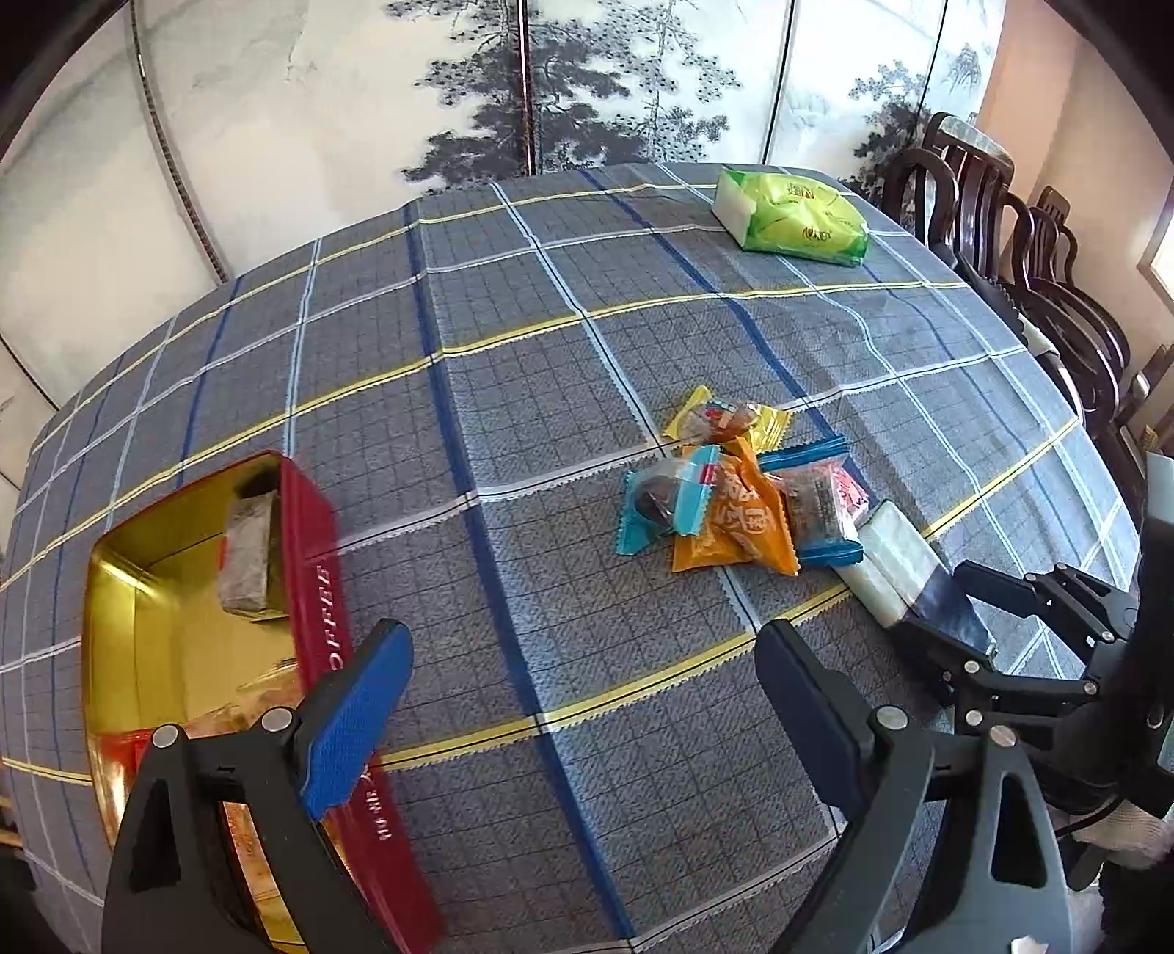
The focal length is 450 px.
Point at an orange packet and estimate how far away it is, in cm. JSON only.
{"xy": [743, 525], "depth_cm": 17.9}
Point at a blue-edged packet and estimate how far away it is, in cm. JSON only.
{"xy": [666, 498], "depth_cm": 18.1}
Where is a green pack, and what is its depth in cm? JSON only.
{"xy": [768, 210], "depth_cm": 29.7}
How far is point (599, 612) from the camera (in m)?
0.191
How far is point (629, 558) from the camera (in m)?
0.204
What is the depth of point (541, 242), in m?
0.334
